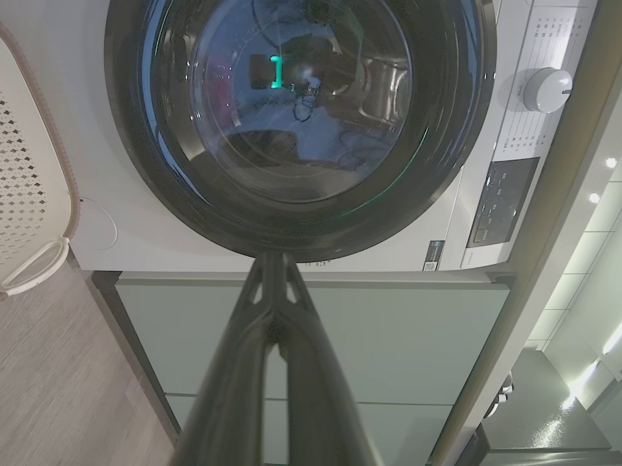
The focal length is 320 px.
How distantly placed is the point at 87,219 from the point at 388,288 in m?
0.56

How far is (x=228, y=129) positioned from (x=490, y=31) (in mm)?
352

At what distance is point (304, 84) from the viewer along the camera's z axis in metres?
0.44

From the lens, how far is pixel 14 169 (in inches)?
16.03

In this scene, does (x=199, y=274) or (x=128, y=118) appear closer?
(x=128, y=118)

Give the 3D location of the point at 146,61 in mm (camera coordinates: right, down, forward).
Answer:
(-207, -216, 374)

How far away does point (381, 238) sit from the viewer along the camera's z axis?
1.668 ft

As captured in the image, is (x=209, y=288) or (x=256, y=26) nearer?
(x=256, y=26)

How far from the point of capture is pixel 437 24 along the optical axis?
1.192 feet

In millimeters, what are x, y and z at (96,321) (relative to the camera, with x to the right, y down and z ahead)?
(-497, 207, 699)

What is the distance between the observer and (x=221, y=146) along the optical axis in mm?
477

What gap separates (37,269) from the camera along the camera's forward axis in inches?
14.69

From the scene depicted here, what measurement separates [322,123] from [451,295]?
405 millimetres

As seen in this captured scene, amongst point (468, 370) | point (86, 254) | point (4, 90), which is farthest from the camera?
point (468, 370)

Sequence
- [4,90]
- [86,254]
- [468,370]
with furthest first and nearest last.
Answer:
[468,370], [86,254], [4,90]

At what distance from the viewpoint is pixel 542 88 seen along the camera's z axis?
0.42 metres

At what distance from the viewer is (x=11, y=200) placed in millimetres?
419

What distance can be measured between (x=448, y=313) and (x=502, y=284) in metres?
0.11

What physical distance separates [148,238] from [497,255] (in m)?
0.62

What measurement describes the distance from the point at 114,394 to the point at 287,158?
2.481 ft

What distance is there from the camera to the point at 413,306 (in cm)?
63.7

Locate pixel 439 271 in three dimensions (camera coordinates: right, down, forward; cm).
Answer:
(24.1, 7.2, 62.5)

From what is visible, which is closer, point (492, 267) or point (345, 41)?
point (345, 41)
